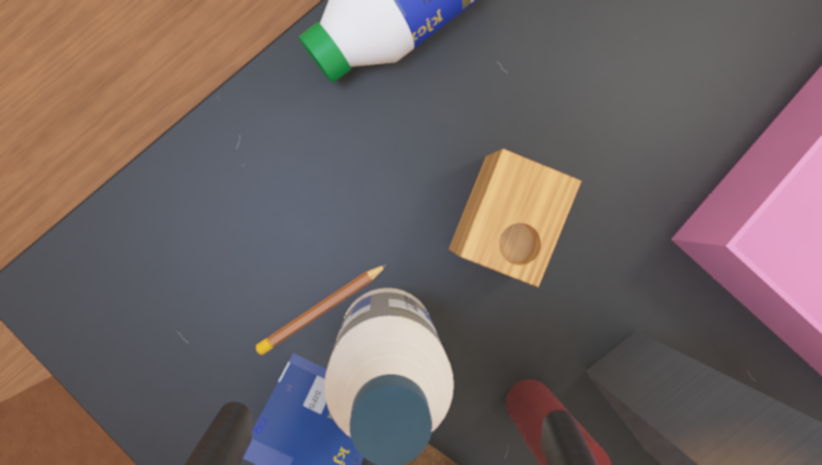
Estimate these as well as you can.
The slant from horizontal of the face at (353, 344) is 61 degrees.
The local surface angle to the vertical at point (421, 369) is 29 degrees.
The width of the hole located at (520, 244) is 2.3 centimetres.
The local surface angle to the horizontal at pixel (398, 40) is 56 degrees.
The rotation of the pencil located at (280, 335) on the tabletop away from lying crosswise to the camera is 34 degrees.
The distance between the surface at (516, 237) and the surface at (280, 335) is 15.1 centimetres.
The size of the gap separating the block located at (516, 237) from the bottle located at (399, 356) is 3.6 centimetres.
